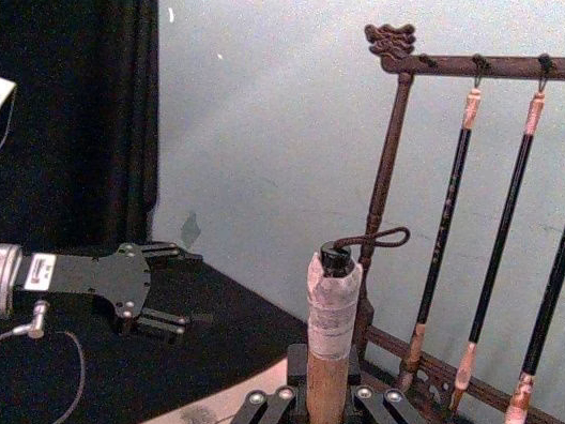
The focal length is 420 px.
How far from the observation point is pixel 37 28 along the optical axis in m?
0.814

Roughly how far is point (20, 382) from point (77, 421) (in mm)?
85

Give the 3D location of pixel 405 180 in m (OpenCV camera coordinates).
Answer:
(0.143, -0.037, 0.487)

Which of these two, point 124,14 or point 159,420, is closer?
point 159,420

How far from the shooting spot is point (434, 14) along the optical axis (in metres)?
0.451

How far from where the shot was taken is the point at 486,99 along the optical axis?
1.364 feet

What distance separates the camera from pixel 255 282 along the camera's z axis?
0.702 metres

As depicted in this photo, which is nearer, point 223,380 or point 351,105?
point 223,380

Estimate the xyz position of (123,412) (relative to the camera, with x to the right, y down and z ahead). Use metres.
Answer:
(-0.145, 0.184, 0.385)

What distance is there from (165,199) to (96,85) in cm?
27.1

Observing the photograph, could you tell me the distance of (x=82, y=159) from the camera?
35.50 inches

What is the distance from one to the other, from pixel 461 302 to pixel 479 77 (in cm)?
24.7

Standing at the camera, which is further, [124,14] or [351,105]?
[124,14]

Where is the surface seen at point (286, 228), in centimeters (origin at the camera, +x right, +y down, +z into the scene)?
(0.6, 2.5, 64.1)

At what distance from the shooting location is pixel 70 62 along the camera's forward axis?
33.62 inches

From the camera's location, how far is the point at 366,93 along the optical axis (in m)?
0.522

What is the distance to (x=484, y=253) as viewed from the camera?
1.387 ft

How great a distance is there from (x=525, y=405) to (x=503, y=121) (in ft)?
0.856

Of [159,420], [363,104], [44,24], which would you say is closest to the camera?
[159,420]

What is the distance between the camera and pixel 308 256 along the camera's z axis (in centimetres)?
60.8

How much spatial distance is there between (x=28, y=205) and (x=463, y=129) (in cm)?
85.1

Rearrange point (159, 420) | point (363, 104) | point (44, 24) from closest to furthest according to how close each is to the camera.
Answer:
point (159, 420) → point (363, 104) → point (44, 24)

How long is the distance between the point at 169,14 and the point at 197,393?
743 mm
